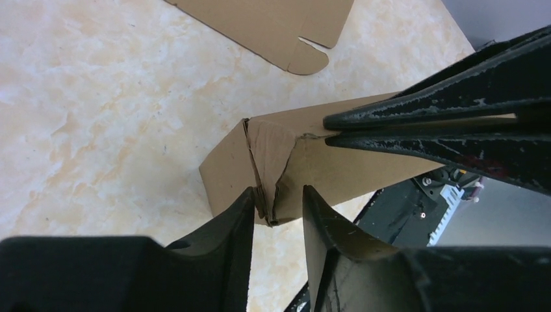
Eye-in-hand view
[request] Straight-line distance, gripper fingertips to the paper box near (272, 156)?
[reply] roughly 2.3 cm
